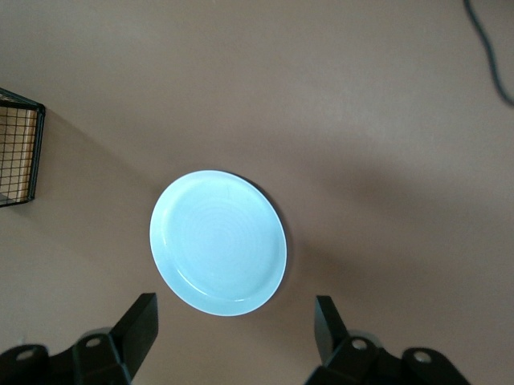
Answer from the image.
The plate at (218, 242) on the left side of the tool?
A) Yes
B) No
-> A
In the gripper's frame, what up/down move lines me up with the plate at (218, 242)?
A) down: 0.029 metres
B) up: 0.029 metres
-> A
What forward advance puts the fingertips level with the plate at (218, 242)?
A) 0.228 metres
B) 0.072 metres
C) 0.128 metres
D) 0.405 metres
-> A
